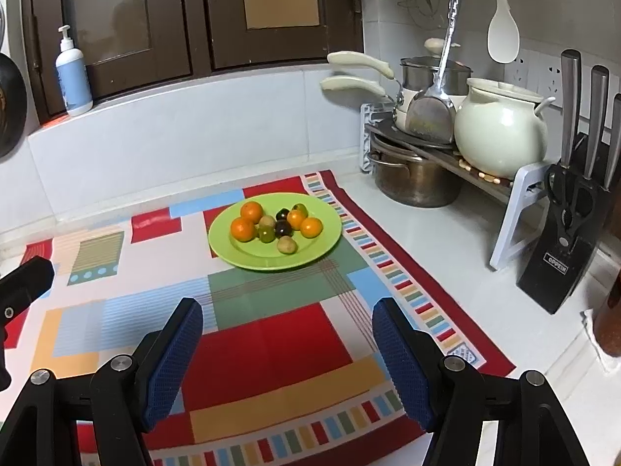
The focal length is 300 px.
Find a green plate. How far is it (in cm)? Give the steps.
Location: (253, 255)
Edge pixels: (209, 232), (341, 232)
Size in the image = 341 - 209 = 132 px
True size: about 22.2 cm
Distance = focal length * true size / size in the image = 300 * 22.2 / 132 = 50.5 cm
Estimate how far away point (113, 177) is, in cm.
54.3
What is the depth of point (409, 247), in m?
0.457
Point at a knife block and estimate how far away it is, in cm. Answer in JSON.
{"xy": [539, 279], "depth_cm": 31.2}
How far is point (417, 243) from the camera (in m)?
0.466
